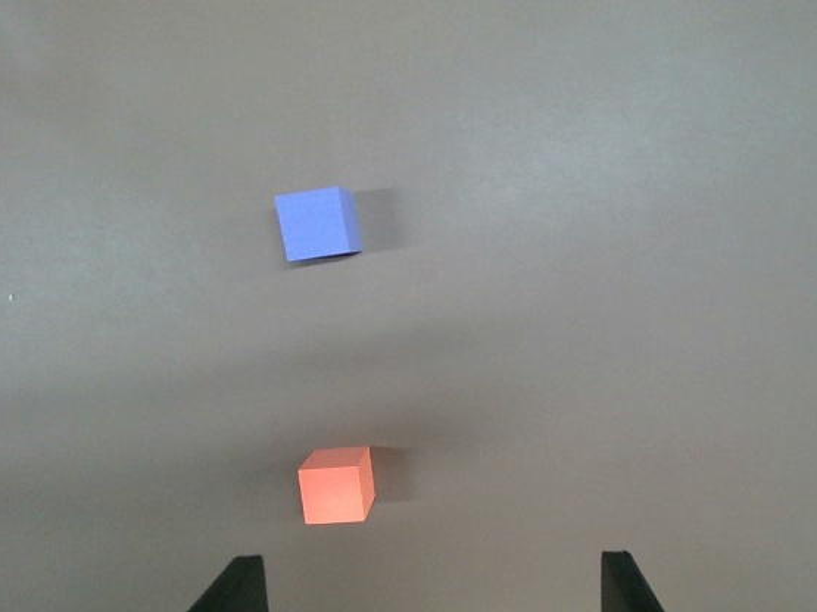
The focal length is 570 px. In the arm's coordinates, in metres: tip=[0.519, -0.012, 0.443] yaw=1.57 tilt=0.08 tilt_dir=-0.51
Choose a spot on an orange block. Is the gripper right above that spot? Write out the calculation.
Orange block: pixel (336, 477)
Going straight down, the gripper lands at: (474, 333)
Gap right in the image ≈ -0.138 m
Gap up in the image ≈ -0.137 m
Image right, in the arm's axes = (cos(yaw), sin(yaw)) = (cos(1.57), sin(1.57)) = (0.001, 1.000)
Image up, in the arm's axes = (-sin(yaw), cos(yaw)) = (-1.000, 0.001)
Move = gap right × image right + gap up × image up = -0.138 × (0.001, 1.000) + (-0.137) × (-1.000, 0.001) = (0.137, -0.138) m
Target = tip + move = (0.519, -0.012) + (0.137, -0.138) = (0.656, -0.150) m
Length of the move = √(0.137² + (-0.138)²) = 0.194 m
Lined up (within 0.02 m)? 0.194 ≥ 0.02, so no
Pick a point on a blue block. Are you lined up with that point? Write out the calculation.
Blue block: pixel (318, 224)
Going straight down, the gripper lands at: (474, 333)
Gap right in the image ≈ -0.140 m
Gap up in the image ≈ 0.111 m
Image right, in the arm's axes = (cos(yaw), sin(yaw)) = (cos(1.57), sin(1.57)) = (0.001, 1.000)
Image up, in the arm's axes = (-sin(yaw), cos(yaw)) = (-1.000, 0.001)
Move = gap right × image right + gap up × image up = -0.140 × (0.001, 1.000) + 0.111 × (-1.000, 0.001) = (-0.111, -0.140) m
Target = tip + move = (0.519, -0.012) + (-0.111, -0.140) = (0.408, -0.152) m
Length of the move = √((-0.111)² + (-0.140)²) = 0.179 m
Lined up (within 0.02 m)? 0.179 ≥ 0.02, so no
